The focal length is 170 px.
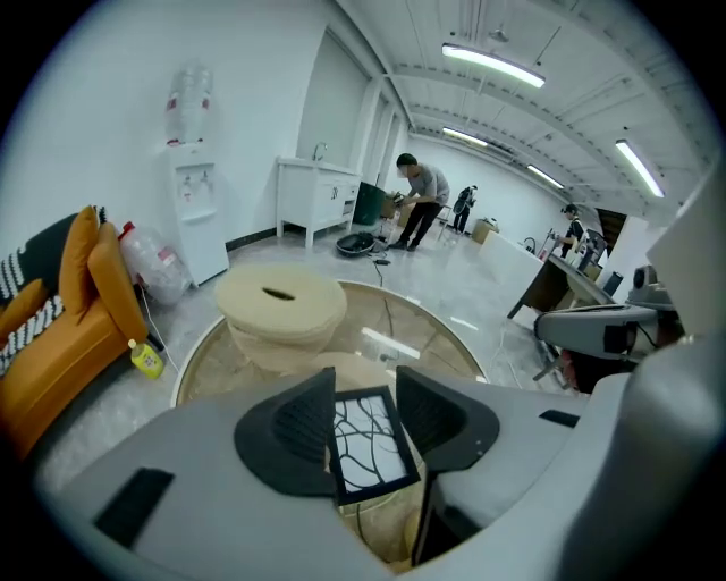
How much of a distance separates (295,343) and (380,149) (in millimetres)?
4537

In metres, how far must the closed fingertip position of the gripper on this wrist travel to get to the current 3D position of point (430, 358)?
0.424

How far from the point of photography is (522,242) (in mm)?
4292

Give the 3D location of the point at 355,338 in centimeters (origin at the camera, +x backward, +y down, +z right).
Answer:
(-55.9, 17.6, -2.9)

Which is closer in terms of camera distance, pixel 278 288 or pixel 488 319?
pixel 278 288

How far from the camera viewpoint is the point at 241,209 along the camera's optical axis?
1.253m

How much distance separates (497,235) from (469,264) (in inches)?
39.02

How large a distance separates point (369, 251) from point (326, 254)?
52.0 cm

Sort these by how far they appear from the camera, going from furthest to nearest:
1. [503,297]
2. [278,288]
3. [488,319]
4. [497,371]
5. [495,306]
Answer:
1. [503,297]
2. [495,306]
3. [488,319]
4. [497,371]
5. [278,288]

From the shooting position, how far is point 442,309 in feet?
4.481

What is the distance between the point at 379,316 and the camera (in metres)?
0.528

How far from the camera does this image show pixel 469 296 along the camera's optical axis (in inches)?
65.60

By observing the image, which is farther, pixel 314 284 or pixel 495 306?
pixel 495 306

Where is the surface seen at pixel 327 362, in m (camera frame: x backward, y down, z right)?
(-0.550, 0.260, -0.126)

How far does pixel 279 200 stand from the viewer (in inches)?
61.00

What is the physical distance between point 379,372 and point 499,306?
1.848m

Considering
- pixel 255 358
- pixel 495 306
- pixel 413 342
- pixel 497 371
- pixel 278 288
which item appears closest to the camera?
pixel 255 358

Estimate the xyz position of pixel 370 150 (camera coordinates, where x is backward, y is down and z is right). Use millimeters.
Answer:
(-3232, -3030, 136)

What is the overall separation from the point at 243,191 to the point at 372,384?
1.702m

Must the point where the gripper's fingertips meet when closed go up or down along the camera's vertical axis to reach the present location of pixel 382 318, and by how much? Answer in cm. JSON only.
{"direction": "down", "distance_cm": 4.7}

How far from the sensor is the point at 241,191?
45.98 inches

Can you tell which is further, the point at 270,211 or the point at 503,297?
the point at 503,297

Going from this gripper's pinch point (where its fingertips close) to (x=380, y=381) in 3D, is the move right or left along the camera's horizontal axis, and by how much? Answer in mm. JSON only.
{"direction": "right", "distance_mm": 47}

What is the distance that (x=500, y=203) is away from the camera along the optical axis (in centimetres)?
414.6

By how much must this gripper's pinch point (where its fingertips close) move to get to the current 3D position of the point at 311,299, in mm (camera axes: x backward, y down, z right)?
(-154, -33, -92)

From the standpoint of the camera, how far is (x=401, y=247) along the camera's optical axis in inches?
91.53

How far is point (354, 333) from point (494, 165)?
6.265 metres
